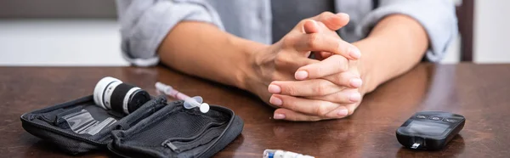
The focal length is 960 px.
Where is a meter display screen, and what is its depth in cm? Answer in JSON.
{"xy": [427, 128], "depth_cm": 93.4}
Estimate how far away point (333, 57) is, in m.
1.03
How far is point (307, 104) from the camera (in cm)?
102.0
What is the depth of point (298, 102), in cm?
102.6
